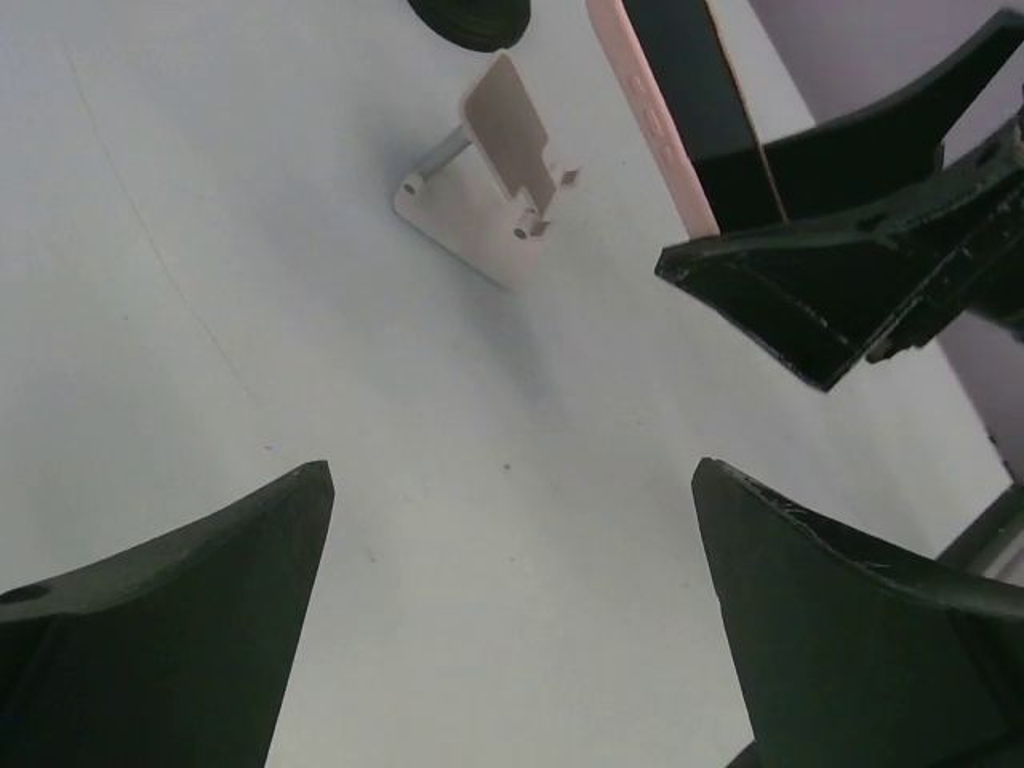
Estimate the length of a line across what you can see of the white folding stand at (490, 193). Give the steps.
Actual size ≈ 10.8 cm
Opposite edges: (450, 250), (542, 123)
Size in pixels = √((542 − 450)² + (250 − 123)²) = 157 px
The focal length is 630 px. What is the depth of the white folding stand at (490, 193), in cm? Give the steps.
Distance from the camera = focal length × actual size / size in pixels = 630 × 10.8 / 157 = 43.3 cm
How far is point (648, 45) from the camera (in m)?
0.20
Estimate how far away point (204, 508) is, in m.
0.34
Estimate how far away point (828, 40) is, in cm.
71.5
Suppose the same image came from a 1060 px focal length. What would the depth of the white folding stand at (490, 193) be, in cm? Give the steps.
Distance from the camera = focal length × actual size / size in pixels = 1060 × 10.8 / 157 = 72.9 cm
